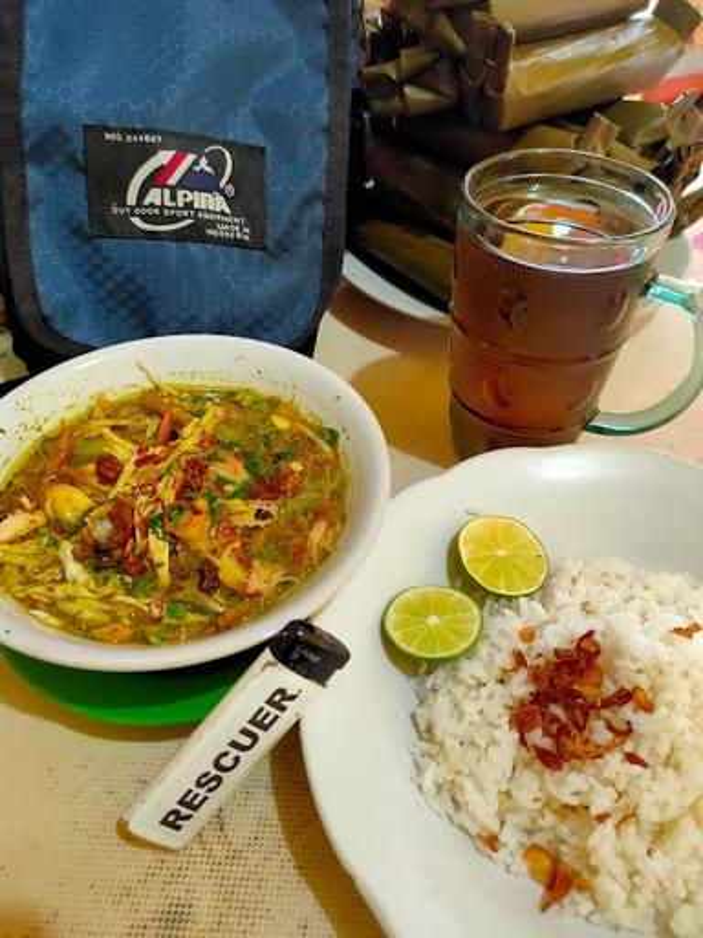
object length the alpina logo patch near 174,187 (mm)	73
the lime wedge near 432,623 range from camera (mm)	428
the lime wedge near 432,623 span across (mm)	34
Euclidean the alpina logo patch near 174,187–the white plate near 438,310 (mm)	143
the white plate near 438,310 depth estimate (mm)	579
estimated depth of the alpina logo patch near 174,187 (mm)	500
